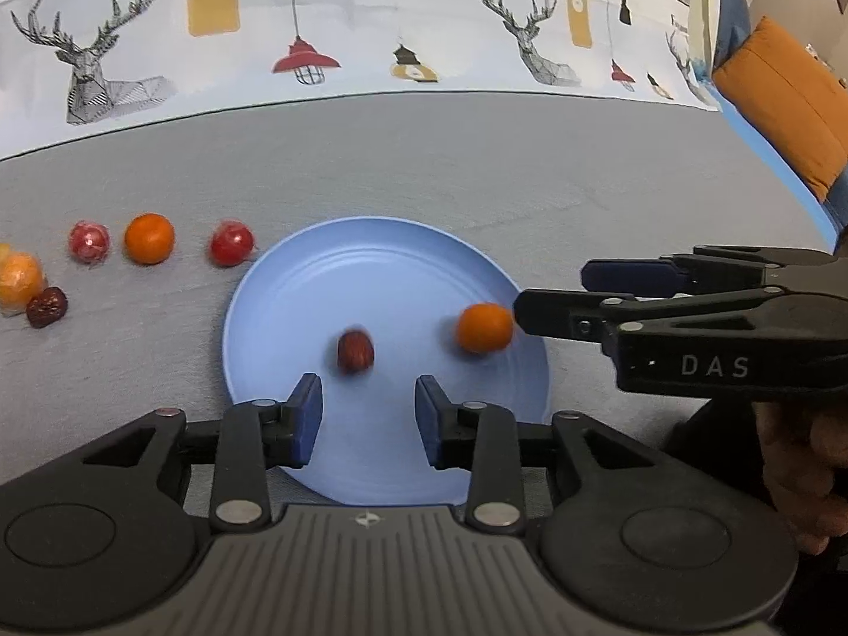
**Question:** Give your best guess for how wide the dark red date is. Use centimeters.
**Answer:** 2.3 centimetres

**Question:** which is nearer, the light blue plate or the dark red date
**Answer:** the dark red date

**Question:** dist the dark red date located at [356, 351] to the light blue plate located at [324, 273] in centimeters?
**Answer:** 6.8 centimetres

